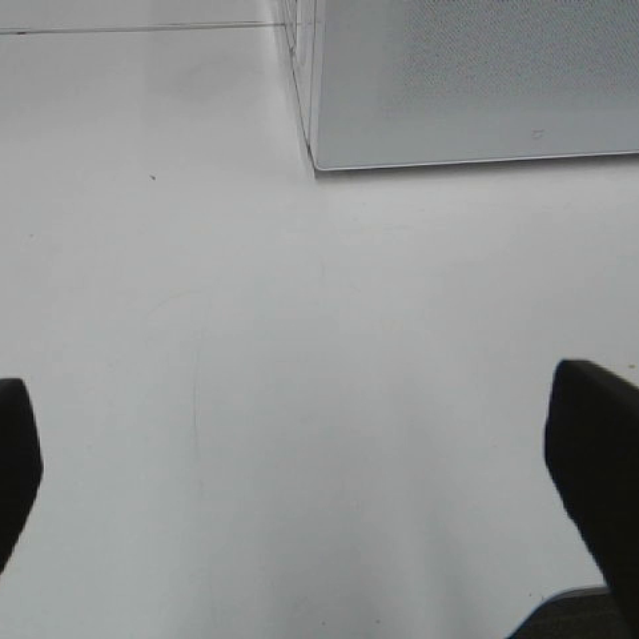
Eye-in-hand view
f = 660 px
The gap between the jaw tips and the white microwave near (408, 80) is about 417mm.
